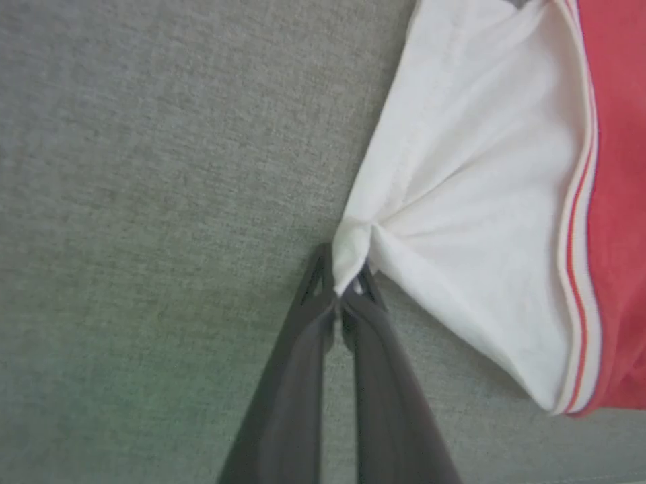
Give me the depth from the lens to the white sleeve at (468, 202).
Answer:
4.8 in
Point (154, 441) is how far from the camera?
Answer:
3.8 in
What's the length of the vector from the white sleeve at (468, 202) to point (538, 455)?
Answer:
4.9 in
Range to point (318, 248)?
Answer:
4.1 in
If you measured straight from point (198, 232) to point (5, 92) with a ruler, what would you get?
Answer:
2.2 in
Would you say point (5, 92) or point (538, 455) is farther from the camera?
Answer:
point (538, 455)
